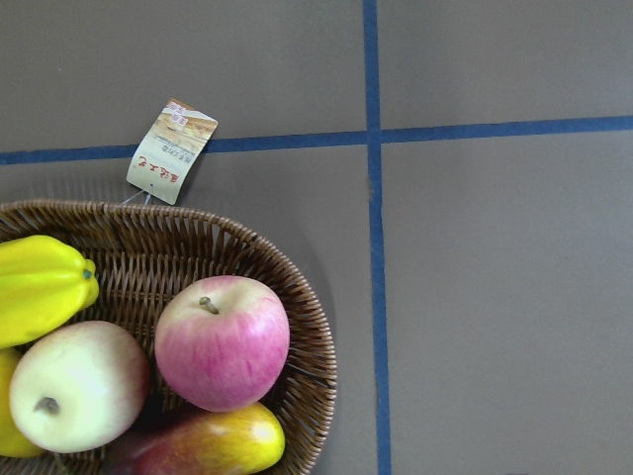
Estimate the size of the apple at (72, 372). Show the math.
Physical span ≈ 7.8 cm
Edges: (55, 330), (103, 443)
Span in pixels = sqrt((103 - 55)^2 + (443 - 330)^2) = 123 px
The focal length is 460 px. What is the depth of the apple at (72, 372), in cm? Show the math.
Distance = focal length * physical span / span in pixels = 460 * 7.8 / 123 = 29.2 cm
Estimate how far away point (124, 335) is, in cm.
31.4
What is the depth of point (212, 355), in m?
0.26
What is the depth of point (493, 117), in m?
0.33
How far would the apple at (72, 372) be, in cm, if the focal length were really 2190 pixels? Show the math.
Distance = focal length * physical span / span in pixels = 2190 * 7.8 / 123 = 138.9 cm
